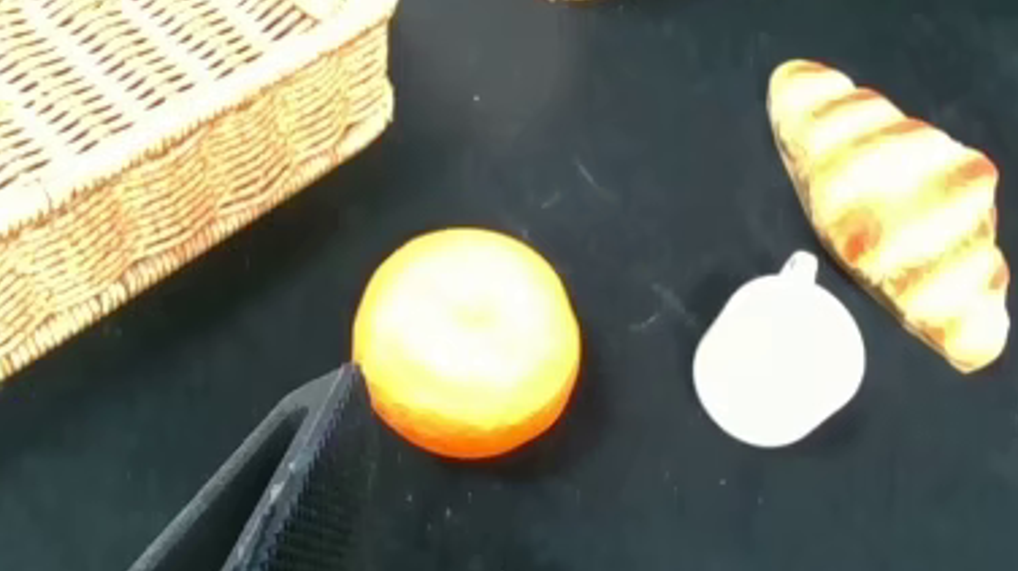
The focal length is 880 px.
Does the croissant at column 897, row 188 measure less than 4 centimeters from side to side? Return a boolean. false
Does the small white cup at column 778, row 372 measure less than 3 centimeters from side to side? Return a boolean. false
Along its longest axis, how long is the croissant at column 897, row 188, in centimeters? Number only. 13.7
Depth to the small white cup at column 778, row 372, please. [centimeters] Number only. 30.6
